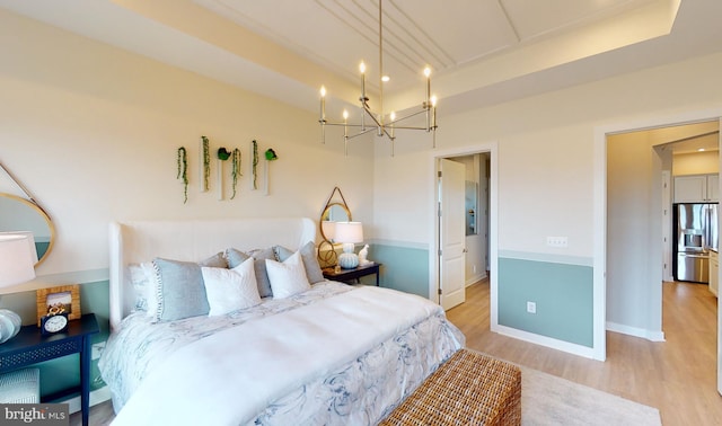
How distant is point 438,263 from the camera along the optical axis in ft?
13.6

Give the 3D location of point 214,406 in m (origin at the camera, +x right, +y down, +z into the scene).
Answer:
(-0.56, 0.74, 1.15)

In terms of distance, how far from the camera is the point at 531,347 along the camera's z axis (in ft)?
10.5

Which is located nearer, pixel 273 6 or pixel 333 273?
pixel 273 6

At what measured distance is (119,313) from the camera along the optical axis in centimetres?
223

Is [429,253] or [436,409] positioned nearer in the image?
[436,409]

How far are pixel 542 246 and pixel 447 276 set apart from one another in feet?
4.48

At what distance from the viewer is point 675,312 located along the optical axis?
13.6 ft

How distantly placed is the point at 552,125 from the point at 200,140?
3548 millimetres

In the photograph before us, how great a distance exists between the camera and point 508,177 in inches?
136

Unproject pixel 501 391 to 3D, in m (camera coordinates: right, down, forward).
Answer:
(0.77, 0.98, 1.64)

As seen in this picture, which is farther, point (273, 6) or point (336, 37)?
point (336, 37)

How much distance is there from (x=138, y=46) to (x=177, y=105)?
0.49 metres

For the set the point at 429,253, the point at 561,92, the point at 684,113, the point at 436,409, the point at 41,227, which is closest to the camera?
the point at 436,409

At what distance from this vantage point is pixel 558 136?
10.3ft

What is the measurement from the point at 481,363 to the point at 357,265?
2072 mm

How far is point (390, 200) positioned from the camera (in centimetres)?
453

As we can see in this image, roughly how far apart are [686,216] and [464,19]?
6664mm

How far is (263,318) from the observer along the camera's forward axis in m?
2.02

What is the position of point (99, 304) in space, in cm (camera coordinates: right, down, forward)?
(-198, 70, 228)

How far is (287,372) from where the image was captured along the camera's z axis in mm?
1352

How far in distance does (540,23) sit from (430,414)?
294 centimetres

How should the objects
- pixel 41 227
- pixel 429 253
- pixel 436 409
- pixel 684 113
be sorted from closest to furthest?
pixel 436 409 → pixel 41 227 → pixel 684 113 → pixel 429 253
